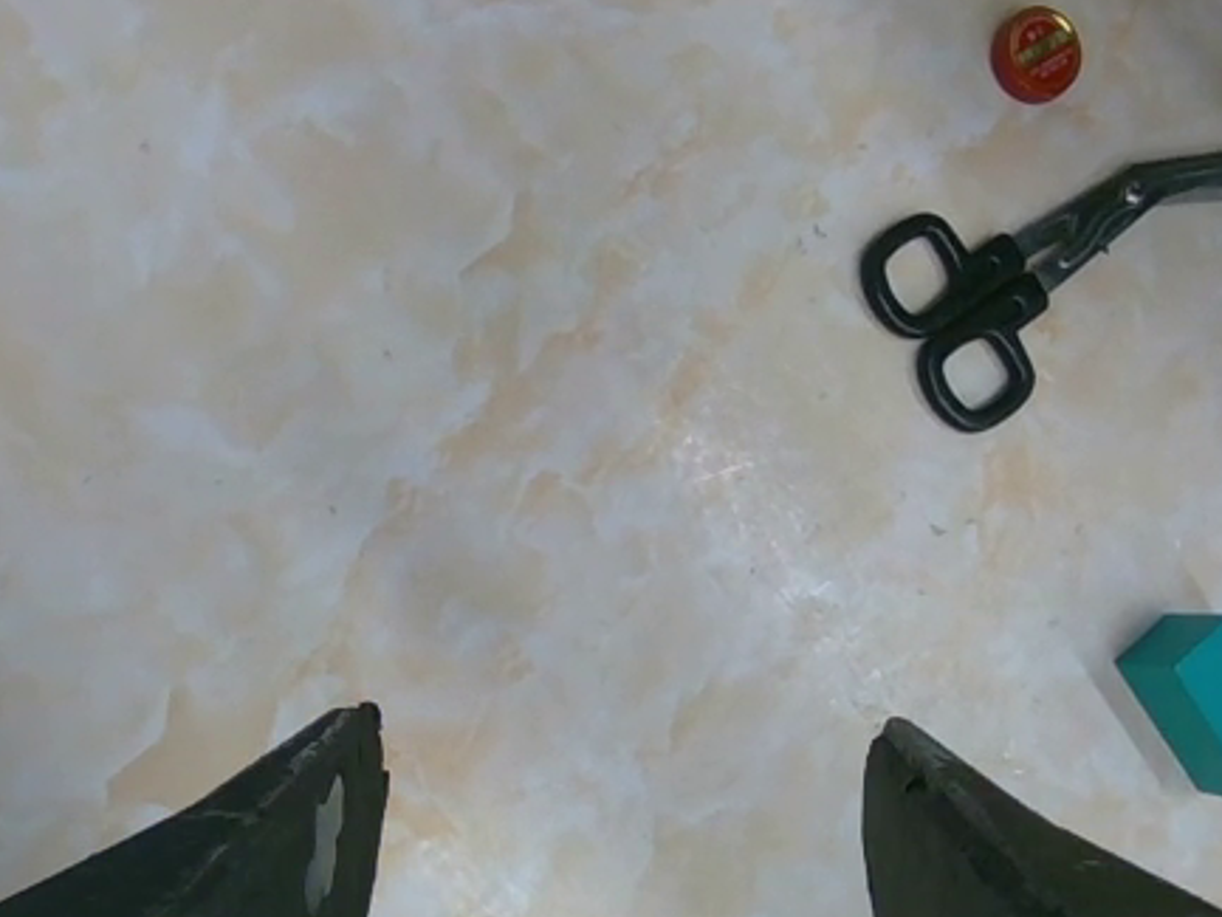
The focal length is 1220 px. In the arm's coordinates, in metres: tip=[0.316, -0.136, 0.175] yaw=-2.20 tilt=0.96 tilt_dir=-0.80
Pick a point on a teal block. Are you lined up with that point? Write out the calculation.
Teal block: at (1195, 675)
Where the gripper would land if lowered straight down: (455, 712)
Offset right in the picture: about 0.202 m
Offset up in the picture: about 0.010 m
Picture right, in the arm's axes = (cos(yaw), sin(yaw)) = (cos(-2.20), sin(-2.20)) = (-0.589, -0.808)
Picture up, in the arm's axes = (-sin(yaw), cos(yaw)) = (0.808, -0.589)
Move = offset right * picture right + offset up * picture up = 0.202 * (-0.589, -0.808) + 0.010 * (0.808, -0.589) = (-0.111, -0.169) m
Goal = tip + move = (0.316, -0.136) + (-0.111, -0.169) = (0.205, -0.305) m
Length of the move = sqrt((-0.111)^2 + (-0.169)^2) = 0.202 m
Lined up (within 0.02 m)? 0.202 >= 0.02, so no
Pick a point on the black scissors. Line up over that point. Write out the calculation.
Black scissors: at (1003, 275)
Where the gripper would land if lowered straight down: (455, 712)
Offset right in the picture: about 0.152 m
Offset up in the picture: about 0.123 m
Picture right, in the arm's axes = (cos(yaw), sin(yaw)) = (cos(-2.20), sin(-2.20)) = (-0.589, -0.808)
Picture up, in the arm's axes = (-sin(yaw), cos(yaw)) = (0.808, -0.589)
Move = offset right * picture right + offset up * picture up = 0.152 * (-0.589, -0.808) + 0.123 * (0.808, -0.589) = (0.010, -0.195) m
Goal = tip + move = (0.316, -0.136) + (0.010, -0.195) = (0.326, -0.331) m
Length of the move = sqrt(0.010^2 + (-0.195)^2) = 0.195 m
Lined up before moving (within 0.02 m)? 0.195 >= 0.02, so no
